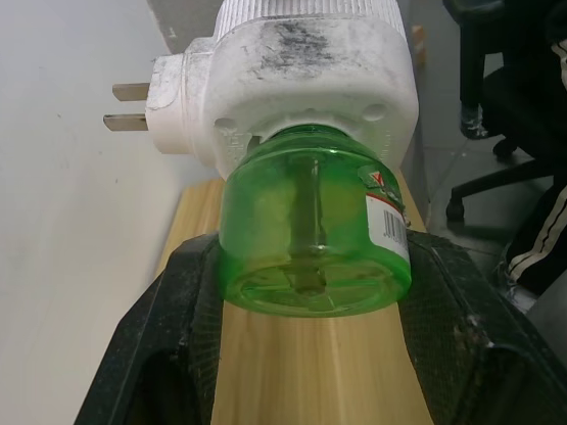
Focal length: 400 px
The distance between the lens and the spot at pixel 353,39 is 3.5 inches.
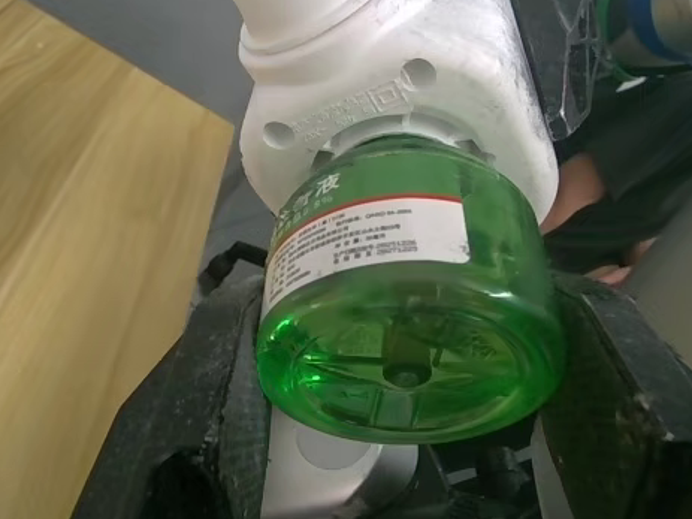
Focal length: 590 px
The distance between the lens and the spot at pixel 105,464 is 2.4 inches.
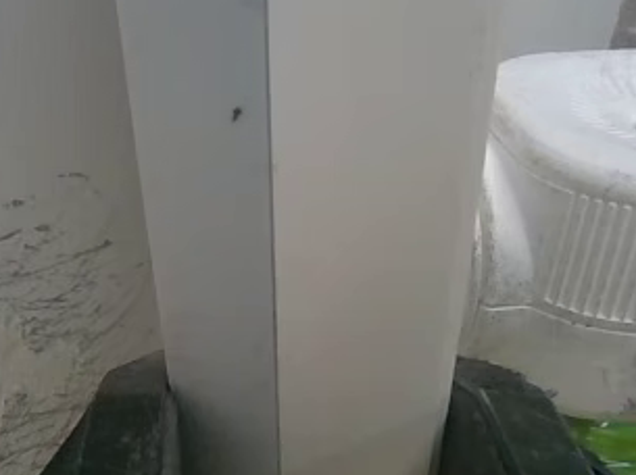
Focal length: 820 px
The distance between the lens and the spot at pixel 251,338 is 2.8 inches.
